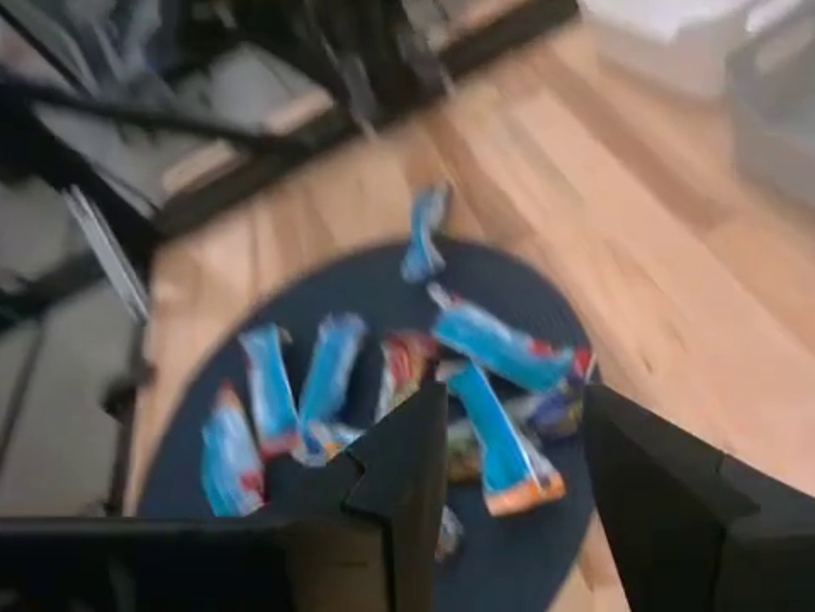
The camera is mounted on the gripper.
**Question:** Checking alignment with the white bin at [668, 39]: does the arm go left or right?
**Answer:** Right

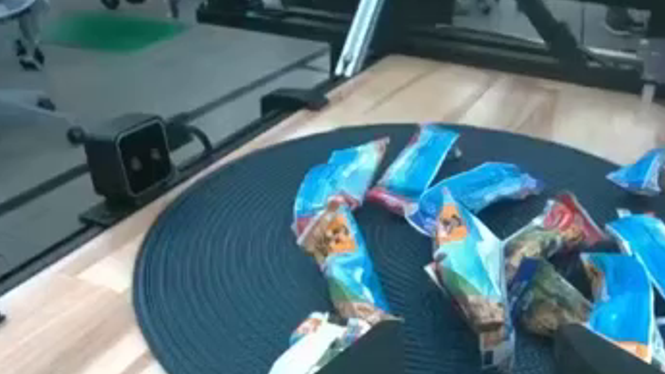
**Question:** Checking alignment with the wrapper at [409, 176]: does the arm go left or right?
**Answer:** Left

